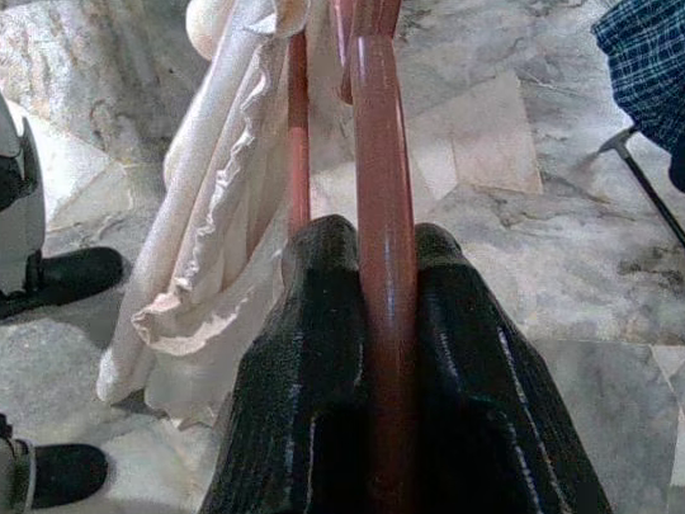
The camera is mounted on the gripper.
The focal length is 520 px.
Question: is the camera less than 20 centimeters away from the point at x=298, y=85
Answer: yep

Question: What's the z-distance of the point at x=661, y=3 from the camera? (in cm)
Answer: The depth is 53.8 centimeters.

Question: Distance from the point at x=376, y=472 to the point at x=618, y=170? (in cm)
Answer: It's about 123.7 centimeters.

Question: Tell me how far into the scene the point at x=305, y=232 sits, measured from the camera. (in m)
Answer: The depth is 0.083 meters.

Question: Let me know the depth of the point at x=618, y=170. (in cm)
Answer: That's 112.4 centimeters.

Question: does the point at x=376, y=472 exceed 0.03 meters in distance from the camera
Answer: yep

